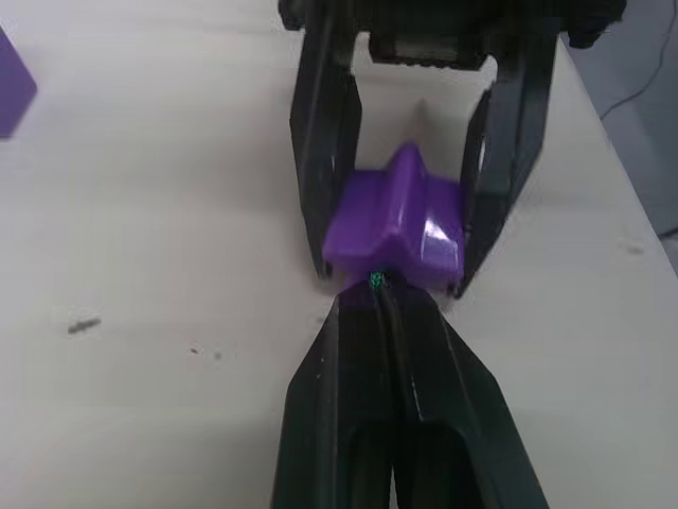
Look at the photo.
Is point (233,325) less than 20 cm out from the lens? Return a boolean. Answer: true
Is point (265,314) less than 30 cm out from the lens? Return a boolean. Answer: true
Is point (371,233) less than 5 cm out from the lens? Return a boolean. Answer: false
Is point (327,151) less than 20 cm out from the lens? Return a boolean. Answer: true
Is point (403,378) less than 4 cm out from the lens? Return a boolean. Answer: false
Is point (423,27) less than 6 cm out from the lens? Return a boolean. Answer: false
